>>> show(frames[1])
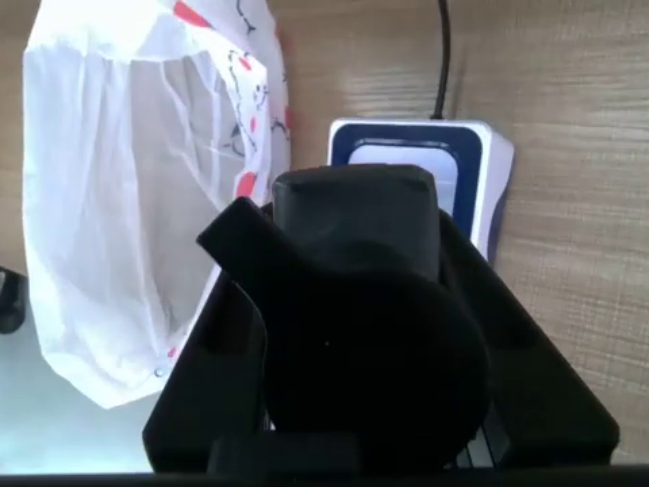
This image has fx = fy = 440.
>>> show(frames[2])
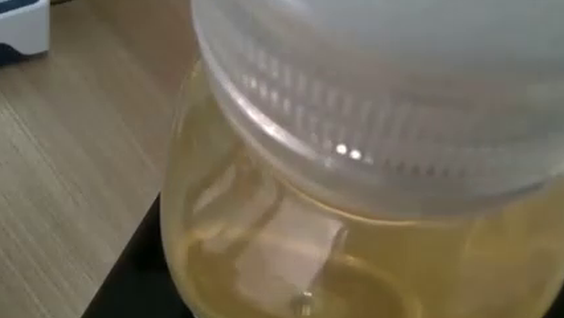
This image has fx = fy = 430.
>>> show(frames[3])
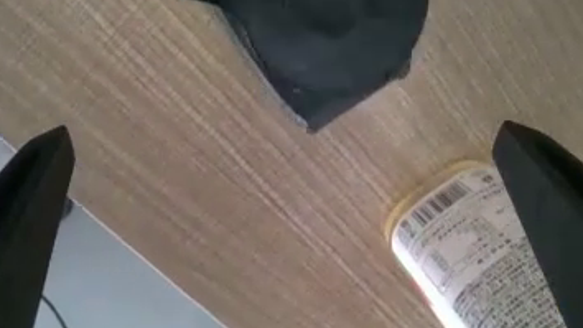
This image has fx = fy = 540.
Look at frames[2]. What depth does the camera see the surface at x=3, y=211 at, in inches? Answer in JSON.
{"answer_in": 13.7}
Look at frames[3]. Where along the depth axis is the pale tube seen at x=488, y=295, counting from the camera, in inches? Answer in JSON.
{"answer_in": 7.2}
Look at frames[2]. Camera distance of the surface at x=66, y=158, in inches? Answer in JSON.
{"answer_in": 15.5}
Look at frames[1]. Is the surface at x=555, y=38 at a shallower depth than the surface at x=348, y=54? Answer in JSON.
{"answer": true}
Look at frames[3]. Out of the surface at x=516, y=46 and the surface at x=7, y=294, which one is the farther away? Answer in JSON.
{"answer": "surface at x=516, y=46"}
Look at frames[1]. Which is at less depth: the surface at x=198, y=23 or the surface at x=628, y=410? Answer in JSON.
{"answer": "surface at x=628, y=410"}
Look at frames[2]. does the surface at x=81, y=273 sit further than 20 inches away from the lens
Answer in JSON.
{"answer": false}
